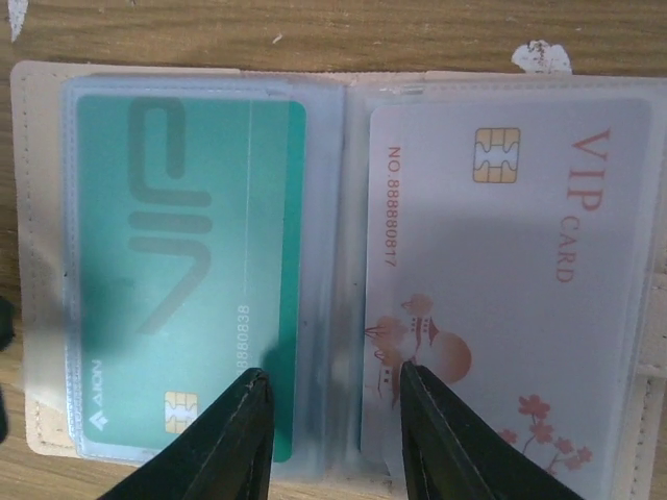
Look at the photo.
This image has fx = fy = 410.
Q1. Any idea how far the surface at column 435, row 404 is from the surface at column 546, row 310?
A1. 3.3 centimetres

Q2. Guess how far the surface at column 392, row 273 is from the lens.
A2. 9.1 centimetres

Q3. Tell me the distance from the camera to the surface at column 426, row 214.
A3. 8.9 centimetres

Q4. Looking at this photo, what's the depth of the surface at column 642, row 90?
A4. 8.1 centimetres

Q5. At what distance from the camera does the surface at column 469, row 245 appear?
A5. 8.8 centimetres

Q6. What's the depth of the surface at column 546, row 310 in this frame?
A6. 8.6 centimetres

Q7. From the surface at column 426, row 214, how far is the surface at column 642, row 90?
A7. 4.9 centimetres

